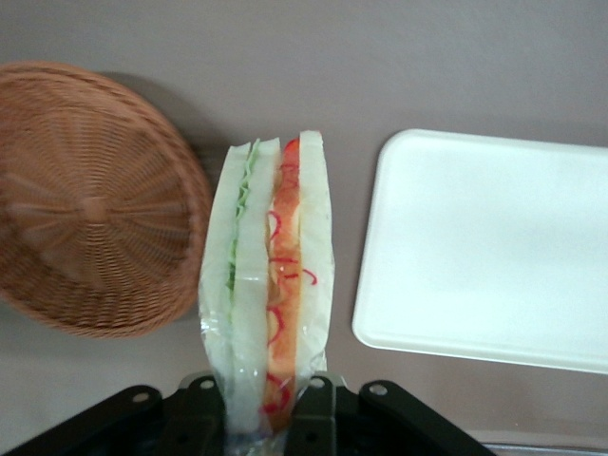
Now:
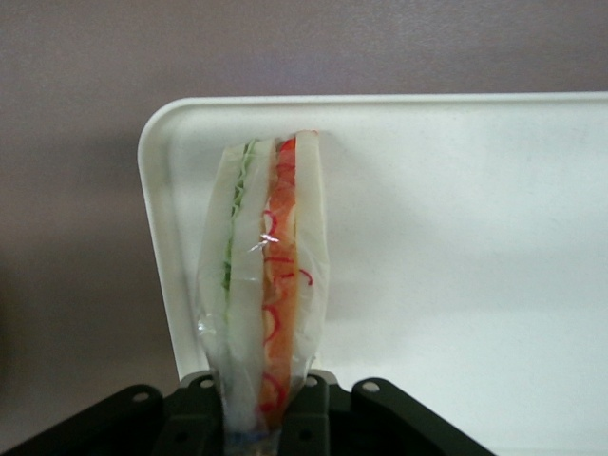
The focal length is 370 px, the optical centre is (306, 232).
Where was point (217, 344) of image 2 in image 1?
moved
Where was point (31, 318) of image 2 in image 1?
hidden
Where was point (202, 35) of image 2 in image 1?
[429, 100]
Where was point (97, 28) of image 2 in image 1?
[374, 89]
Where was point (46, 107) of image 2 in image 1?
[331, 125]
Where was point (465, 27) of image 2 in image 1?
[564, 113]
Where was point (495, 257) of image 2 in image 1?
[556, 234]
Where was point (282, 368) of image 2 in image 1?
moved
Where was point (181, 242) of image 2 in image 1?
[384, 207]
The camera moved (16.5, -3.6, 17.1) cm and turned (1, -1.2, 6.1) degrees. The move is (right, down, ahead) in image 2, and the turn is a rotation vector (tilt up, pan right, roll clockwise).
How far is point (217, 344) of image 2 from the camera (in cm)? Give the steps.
In image 1: it moved, so can't triangulate
Estimated depth ≈ 10.5 cm
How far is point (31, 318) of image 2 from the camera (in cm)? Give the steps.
In image 1: hidden, so can't triangulate
Estimated depth ≈ 25.6 cm
